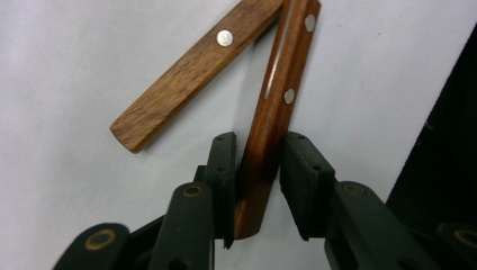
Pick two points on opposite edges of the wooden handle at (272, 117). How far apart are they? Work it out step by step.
Real size ~ 1.3 cm
Opposite edges: (255, 113), (288, 122)
Size in pixels = sqrt((288 - 255)**2 + (122 - 113)**2) = 34 px
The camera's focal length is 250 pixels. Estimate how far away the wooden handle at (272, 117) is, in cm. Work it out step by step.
Depth = focal length * real size / size in pixels = 250 * 1.3 / 34 = 9.6 cm
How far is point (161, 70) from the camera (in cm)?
10.7
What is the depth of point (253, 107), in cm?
10.7
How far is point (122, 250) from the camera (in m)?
0.053
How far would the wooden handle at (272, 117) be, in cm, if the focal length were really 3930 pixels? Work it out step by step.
Depth = focal length * real size / size in pixels = 3930 * 1.3 / 34 = 150.3 cm
